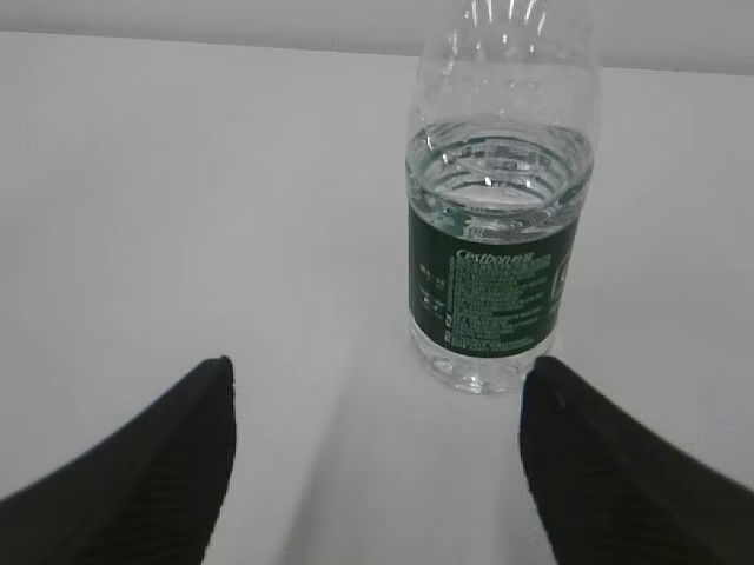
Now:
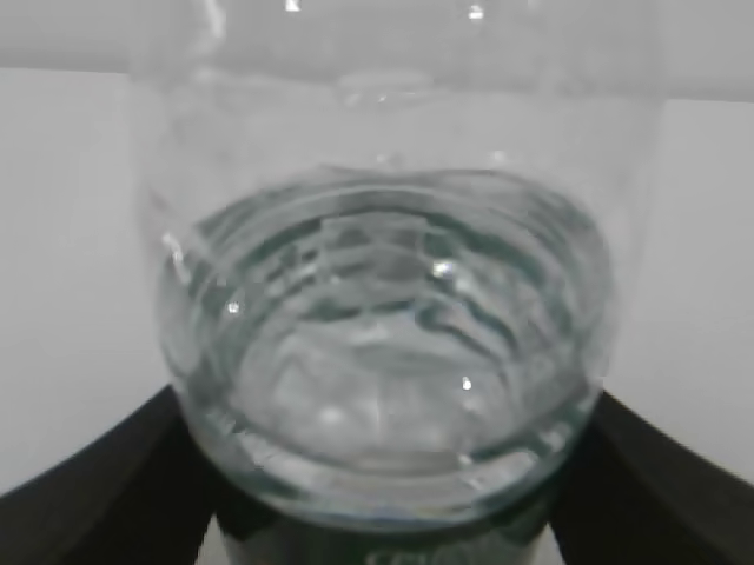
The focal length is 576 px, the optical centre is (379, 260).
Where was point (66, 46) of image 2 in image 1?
[263, 34]
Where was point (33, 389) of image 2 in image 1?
[283, 243]
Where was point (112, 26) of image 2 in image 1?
[297, 19]
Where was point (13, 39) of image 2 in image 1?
[227, 28]
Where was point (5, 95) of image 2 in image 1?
[227, 71]
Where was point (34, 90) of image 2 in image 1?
[246, 67]
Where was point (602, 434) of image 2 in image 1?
on the gripper
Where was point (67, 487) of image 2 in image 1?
on the gripper
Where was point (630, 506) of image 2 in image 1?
on the gripper
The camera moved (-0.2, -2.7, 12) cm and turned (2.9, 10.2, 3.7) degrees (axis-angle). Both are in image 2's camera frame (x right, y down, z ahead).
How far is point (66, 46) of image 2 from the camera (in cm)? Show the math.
Match in image 1: (263, 34)
Lens distortion: small
With the camera's turn undone = (263, 34) rotated by (-2.9, -10.2, -3.7) degrees = (140, 67)
Disparity in x = 140 - 66 = 74 px
Pixels from centre = 140 - 379 = -239 px
Depth = (focal length * move right - pixels from centre * move ahead) / disparity = (576 * (-0.2) - (-239) * 12) / 74 = (-115.2 - (-2868)) / 74 = 2752.8 / 74 = 37.2 cm
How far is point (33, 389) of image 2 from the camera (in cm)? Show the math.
Match in image 1: (283, 243)
Lens distortion: small
With the camera's turn undone = (283, 243) rotated by (-2.9, -10.2, -3.7) degrees = (173, 282)
Disparity in x = 173 - 33 = 140 px
Pixels from centre = 173 - 379 = -206 px
Depth = (focal length * move right - pixels from centre * move ahead) / disparity = (576 * (-0.2) - (-206) * 12) / 140 = (-115.2 - (-2472)) / 140 = 2356.8 / 140 = 16.8 cm
